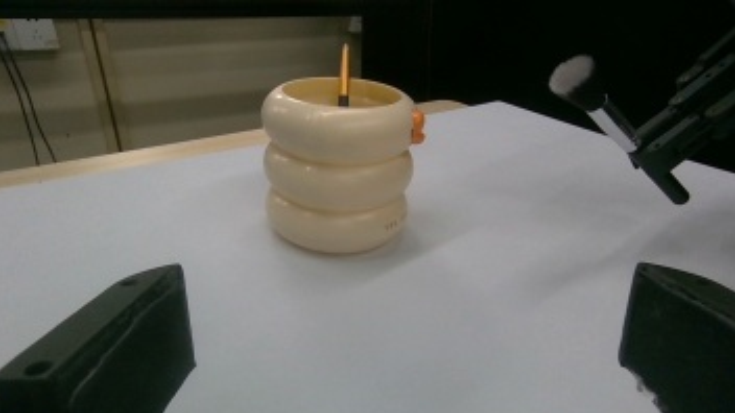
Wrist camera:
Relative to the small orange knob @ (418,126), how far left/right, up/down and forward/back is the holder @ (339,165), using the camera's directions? 1.9 inches left; 1.1 inches down; 0.4 inches back.
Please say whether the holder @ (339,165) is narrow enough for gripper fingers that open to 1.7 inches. Nope.
